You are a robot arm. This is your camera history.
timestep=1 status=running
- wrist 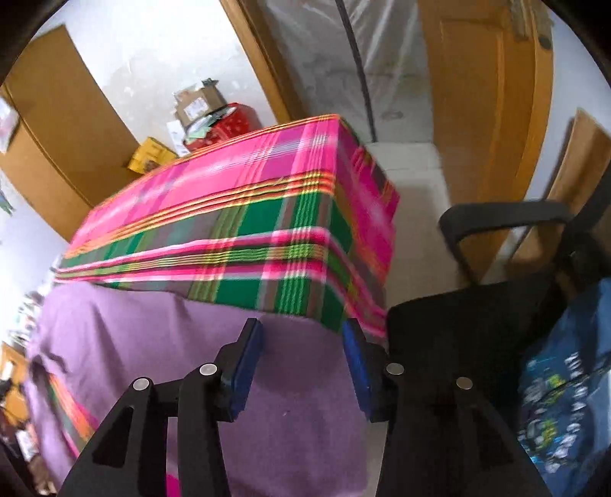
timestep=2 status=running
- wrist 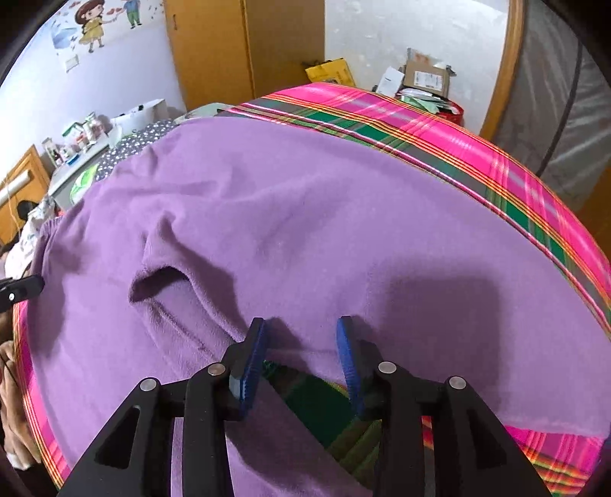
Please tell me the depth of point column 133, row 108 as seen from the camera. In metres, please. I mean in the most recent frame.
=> 0.980 m
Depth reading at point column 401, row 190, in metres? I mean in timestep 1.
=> 1.103 m
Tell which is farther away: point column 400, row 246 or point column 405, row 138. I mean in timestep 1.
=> point column 405, row 138
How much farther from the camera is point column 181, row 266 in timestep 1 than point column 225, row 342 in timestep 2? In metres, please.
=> 0.073 m
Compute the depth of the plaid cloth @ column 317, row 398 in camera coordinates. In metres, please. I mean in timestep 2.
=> 0.109 m
